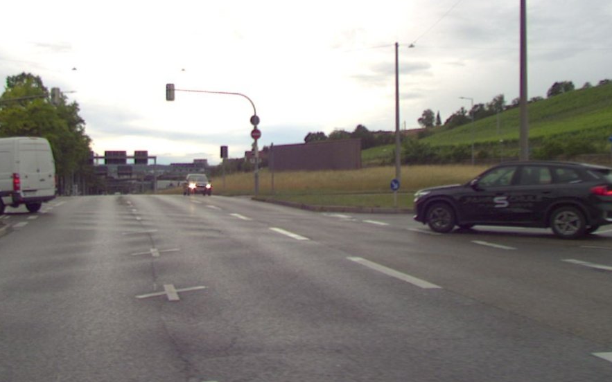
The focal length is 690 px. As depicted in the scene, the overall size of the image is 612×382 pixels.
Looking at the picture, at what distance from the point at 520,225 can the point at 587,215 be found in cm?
132

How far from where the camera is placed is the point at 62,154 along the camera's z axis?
23.5 m

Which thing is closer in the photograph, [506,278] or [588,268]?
[506,278]

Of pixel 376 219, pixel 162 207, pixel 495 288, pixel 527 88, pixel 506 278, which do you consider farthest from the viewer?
pixel 527 88

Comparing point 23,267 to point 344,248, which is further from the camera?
point 344,248

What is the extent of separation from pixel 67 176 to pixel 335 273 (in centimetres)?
1648

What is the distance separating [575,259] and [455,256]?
1.83 m

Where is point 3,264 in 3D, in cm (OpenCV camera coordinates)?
(-483, 115, 1060)

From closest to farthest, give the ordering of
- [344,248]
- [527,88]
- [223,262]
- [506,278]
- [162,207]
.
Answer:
1. [506,278]
2. [223,262]
3. [344,248]
4. [162,207]
5. [527,88]

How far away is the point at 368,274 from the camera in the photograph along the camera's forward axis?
31.5ft

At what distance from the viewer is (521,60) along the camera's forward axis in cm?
3183

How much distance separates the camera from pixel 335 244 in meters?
13.4

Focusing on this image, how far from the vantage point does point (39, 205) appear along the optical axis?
22.6 meters

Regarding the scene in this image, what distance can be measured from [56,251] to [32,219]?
31.1ft

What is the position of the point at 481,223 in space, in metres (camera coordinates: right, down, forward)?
(3.83, 0.70, 16.01)

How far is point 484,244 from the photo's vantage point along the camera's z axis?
45.1 feet

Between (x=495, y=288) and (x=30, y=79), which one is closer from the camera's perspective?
(x=495, y=288)

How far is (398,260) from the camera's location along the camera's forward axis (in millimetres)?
11081

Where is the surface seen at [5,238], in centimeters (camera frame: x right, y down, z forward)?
(-658, 103, 1453)

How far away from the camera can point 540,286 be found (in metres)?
8.89

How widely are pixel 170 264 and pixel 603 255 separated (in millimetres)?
7183

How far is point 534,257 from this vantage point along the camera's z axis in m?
12.0

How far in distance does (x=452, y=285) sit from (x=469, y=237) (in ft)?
23.2
